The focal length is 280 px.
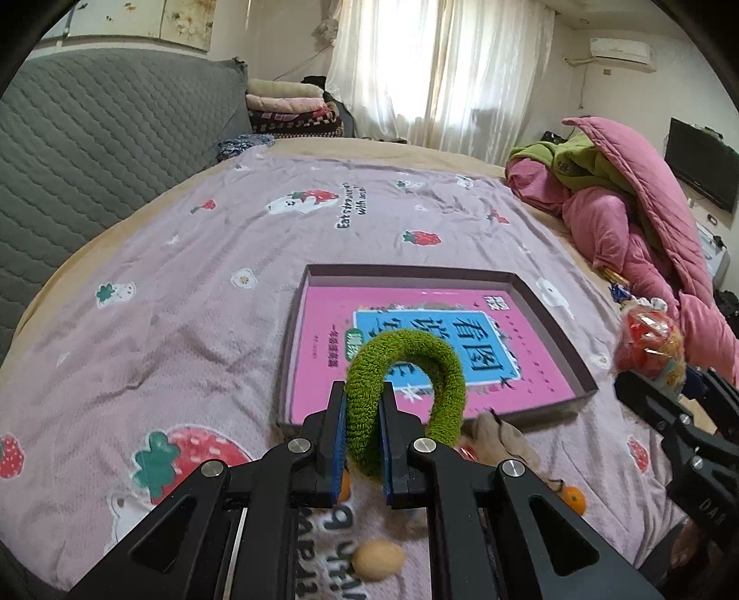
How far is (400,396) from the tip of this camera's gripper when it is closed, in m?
0.12

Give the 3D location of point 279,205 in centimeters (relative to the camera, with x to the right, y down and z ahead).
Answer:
(-17.7, -23.0, 54.3)

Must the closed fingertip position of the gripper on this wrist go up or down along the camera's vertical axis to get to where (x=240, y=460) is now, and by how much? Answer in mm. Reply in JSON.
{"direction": "down", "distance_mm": 74}

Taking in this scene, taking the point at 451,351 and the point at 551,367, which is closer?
the point at 451,351

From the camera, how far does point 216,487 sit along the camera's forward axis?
54 millimetres

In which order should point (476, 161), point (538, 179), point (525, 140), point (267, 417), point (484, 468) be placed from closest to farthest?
point (484, 468) < point (267, 417) < point (538, 179) < point (476, 161) < point (525, 140)

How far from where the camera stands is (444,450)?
0.07 m

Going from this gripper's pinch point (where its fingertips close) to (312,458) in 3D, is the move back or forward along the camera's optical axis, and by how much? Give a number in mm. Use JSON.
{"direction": "back", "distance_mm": 58}

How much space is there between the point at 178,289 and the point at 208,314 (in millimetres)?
82

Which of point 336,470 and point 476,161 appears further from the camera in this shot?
point 476,161

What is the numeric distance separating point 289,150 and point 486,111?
2268 millimetres

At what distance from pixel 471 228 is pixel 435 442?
1.923 feet

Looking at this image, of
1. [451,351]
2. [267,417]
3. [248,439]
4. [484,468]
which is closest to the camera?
[484,468]

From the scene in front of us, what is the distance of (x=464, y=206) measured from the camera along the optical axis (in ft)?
2.18

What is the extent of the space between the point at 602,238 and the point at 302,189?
74.8cm

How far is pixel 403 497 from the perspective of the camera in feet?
0.20

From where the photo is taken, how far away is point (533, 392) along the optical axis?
249 millimetres

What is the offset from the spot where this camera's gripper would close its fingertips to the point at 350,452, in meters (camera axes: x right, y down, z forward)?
(-0.005, 0.018, -0.028)

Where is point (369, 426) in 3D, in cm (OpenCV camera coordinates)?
(0.2, 4.1, 10.1)

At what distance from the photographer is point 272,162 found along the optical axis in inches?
31.97

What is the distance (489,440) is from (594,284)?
0.55 m

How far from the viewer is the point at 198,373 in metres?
0.25

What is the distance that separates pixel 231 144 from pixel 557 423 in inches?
57.67

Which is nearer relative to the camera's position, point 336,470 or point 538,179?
point 336,470

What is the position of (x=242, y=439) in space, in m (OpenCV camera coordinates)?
(-0.099, 0.099, 0.199)

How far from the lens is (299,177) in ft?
2.29

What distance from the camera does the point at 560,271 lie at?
0.47 meters
